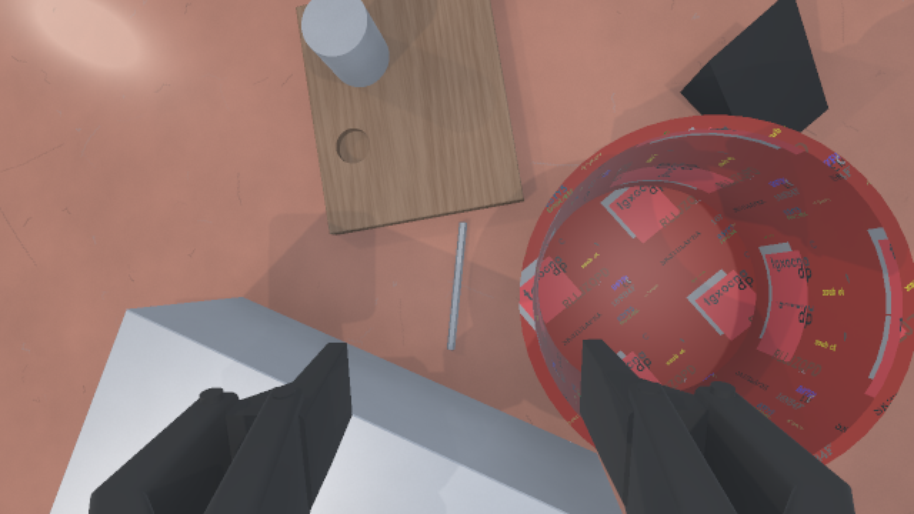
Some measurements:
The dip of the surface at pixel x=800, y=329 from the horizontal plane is 86°.
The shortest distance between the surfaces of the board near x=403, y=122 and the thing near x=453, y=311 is 0.2 in.
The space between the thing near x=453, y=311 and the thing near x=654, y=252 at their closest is 1.4 in.
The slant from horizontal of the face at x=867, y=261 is 86°.
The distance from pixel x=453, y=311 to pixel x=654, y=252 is 4.2 in.
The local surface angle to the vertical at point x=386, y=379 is 0°.
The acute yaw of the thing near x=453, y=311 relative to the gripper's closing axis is 83°.
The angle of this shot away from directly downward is 8°.
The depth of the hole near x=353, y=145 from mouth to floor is 0.2 in.
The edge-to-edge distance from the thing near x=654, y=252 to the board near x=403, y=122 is 0.7 in.
